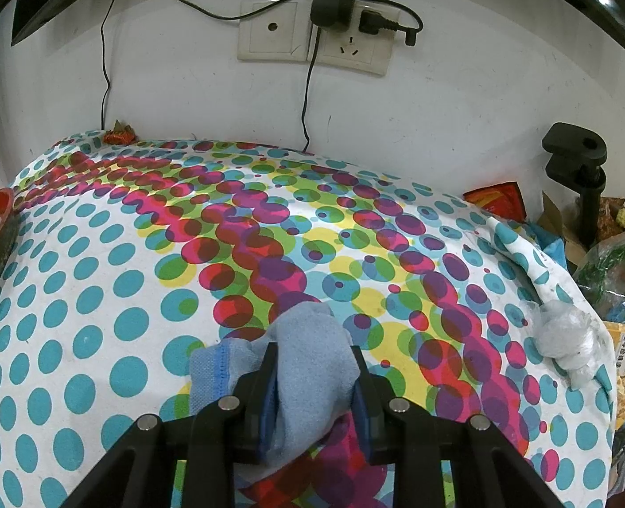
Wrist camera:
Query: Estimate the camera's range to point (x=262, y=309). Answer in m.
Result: ~0.154 m
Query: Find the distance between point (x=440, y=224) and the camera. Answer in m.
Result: ~0.247 m
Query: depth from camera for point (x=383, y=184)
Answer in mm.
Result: ~287 mm
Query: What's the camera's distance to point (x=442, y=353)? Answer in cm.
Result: ~14.2 cm
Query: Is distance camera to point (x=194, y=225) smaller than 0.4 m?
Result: yes
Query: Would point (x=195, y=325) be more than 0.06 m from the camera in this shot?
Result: yes
